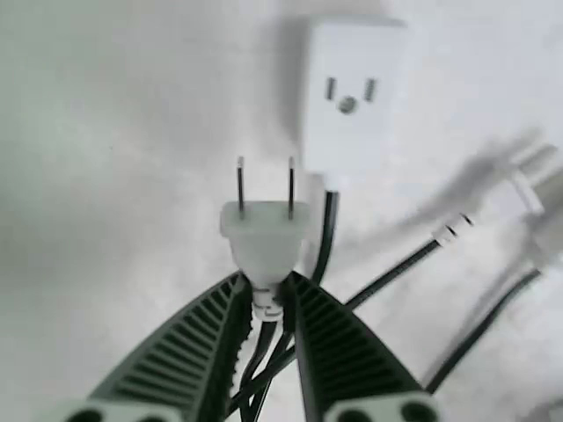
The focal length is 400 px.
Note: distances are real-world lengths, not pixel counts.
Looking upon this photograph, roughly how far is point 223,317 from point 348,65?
8.1 cm

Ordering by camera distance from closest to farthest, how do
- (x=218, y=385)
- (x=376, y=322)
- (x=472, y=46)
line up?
(x=218, y=385)
(x=472, y=46)
(x=376, y=322)

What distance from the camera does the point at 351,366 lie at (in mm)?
92

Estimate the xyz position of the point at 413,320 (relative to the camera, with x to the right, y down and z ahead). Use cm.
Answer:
(6.4, 5.2, 18.4)

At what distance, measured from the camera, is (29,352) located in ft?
0.643

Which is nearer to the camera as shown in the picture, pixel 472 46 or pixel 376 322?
pixel 472 46

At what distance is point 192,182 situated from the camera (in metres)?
0.146

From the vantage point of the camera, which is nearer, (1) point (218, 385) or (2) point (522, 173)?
(1) point (218, 385)

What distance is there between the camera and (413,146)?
0.454 ft

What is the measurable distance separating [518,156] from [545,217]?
3.2cm

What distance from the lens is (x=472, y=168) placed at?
0.468 ft

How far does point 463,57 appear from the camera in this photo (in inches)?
4.81

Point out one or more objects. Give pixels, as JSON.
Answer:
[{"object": "white outlet socket", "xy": [350, 97]}]

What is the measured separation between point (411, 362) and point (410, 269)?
6.0 centimetres

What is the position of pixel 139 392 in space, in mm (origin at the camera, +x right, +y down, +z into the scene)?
(-28, 38, 83)

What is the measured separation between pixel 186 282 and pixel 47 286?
0.197 ft

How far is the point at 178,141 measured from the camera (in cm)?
13.8

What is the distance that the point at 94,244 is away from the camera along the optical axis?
0.162 metres
